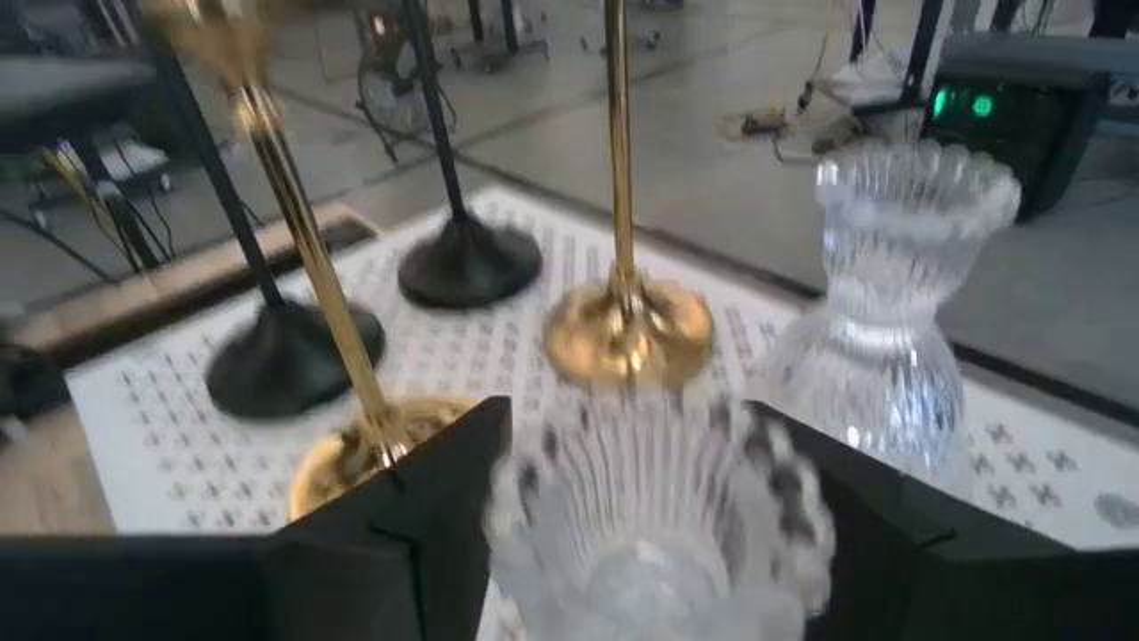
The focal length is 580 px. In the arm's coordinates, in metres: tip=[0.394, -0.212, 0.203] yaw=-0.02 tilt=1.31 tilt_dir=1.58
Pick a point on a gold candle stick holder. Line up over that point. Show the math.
Gold candle stick holder: pixel (216, 29)
Spot straight below the gripper: (636, 601)
Gap right in the image: about -0.067 m
Gap up in the image: about 0.034 m
Image right, in the arm's axes = (cos(yaw), sin(yaw)) = (cos(-0.02), sin(-0.02)) = (1.000, -0.020)
Image up, in the arm's axes = (-sin(yaw), cos(yaw)) = (0.020, 1.000)
Move = gap right * image right + gap up * image up = -0.067 * (1.000, -0.020) + 0.034 * (0.020, 1.000) = (-0.066, 0.035) m
New position = tip + move = (0.394, -0.212) + (-0.066, 0.035) = (0.328, -0.177) m
Length of the move = sqrt((-0.066)^2 + 0.035^2) = 0.075 m
Lined up already (within 0.02 m)? 0.075 >= 0.02, so no
